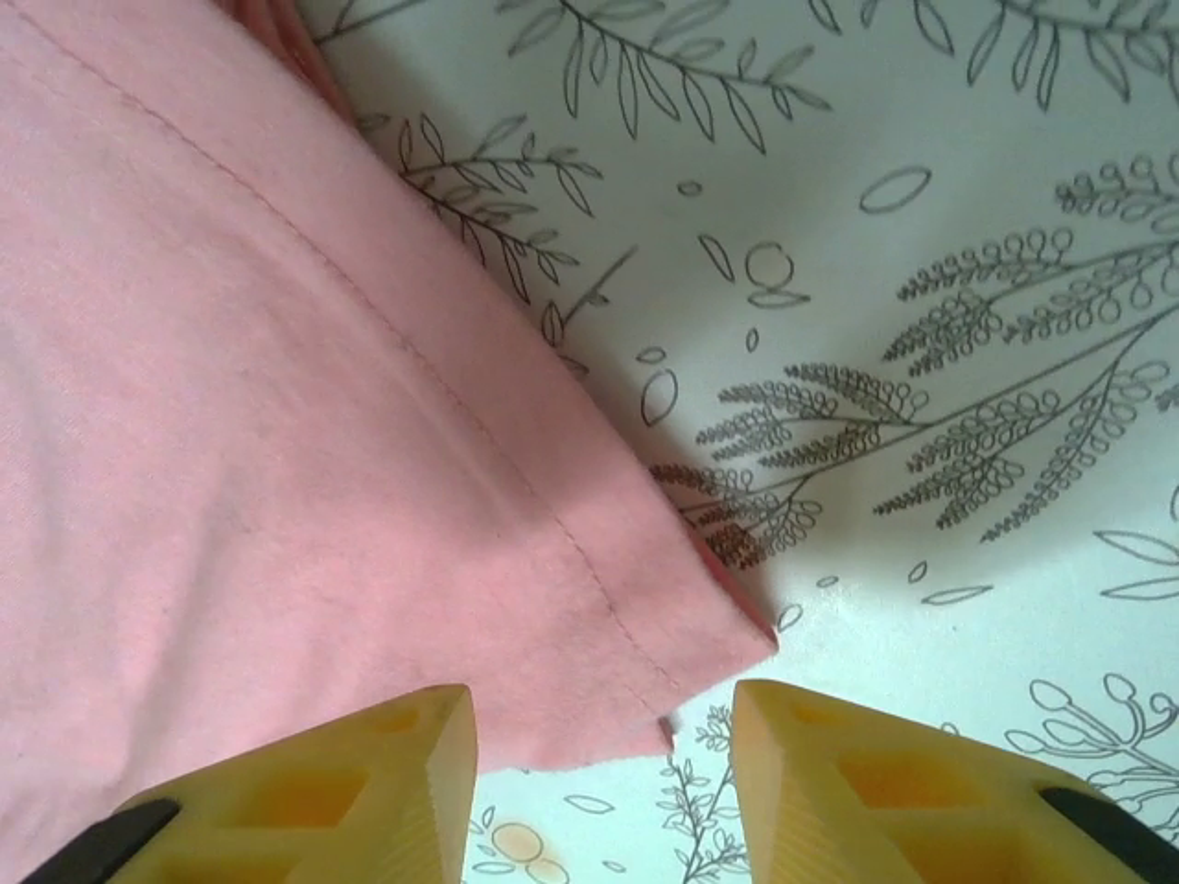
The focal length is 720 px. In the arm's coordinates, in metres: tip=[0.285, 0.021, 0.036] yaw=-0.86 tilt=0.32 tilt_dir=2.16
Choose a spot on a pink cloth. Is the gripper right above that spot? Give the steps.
Pink cloth: at (308, 487)
Going straight down, the gripper lands at: (649, 608)
Gap right in the picture: about -0.057 m
Gap up in the picture: about 0.016 m
Picture right, in the arm's axes = (cos(yaw), sin(yaw)) = (cos(-0.86), sin(-0.86)) = (0.652, -0.758)
Picture up, in the arm's axes = (-sin(yaw), cos(yaw)) = (0.758, 0.652)
Move = gap right * picture right + gap up * picture up = -0.057 * (0.652, -0.758) + 0.016 * (0.758, 0.652) = (-0.025, 0.054) m
New position = tip + move = (0.285, 0.021) + (-0.025, 0.054) = (0.260, 0.075) m
Distance to move = sqrt((-0.025)^2 + 0.054^2) = 0.060 m
Lined up (within 0.02 m)? 0.060 >= 0.02, so no
